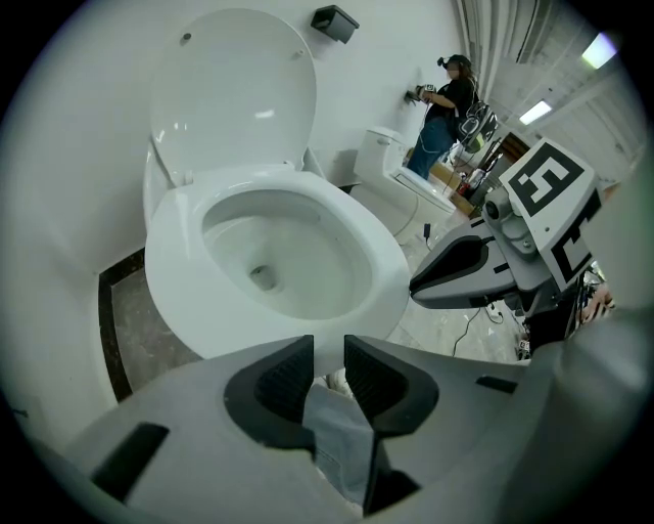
Which is farther away in this picture, the point at (447, 195) or the point at (405, 293)?
point at (447, 195)
Work out how far the point at (230, 190) is from the camera's viewpoint. Answer in centimeters.
25
What's nearer the camera in this picture, the point at (229, 170) or the point at (335, 121)?
point at (229, 170)
How much distance separates the camera from the point at (440, 230)? Answer in centimeters.
158
Please tell me the depth of the point at (447, 331) as seen from the camera. Answer in centimeters.
70
If I drew a straight line from the point at (230, 190) to the point at (405, 293), how long would it be? Answer in centimeters.
33
